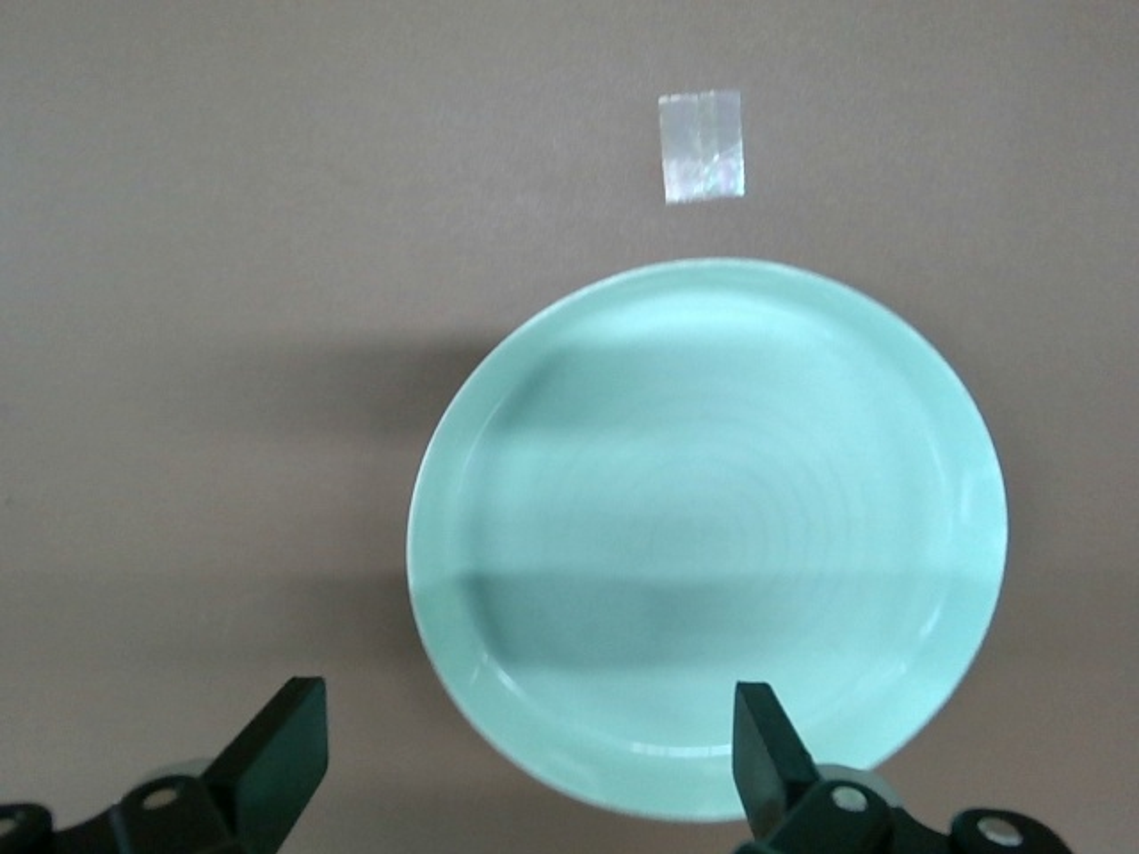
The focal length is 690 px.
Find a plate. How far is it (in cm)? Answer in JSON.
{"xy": [714, 475], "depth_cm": 22.5}
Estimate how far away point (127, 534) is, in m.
0.232
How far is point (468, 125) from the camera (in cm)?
20.1
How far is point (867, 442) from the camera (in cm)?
22.1
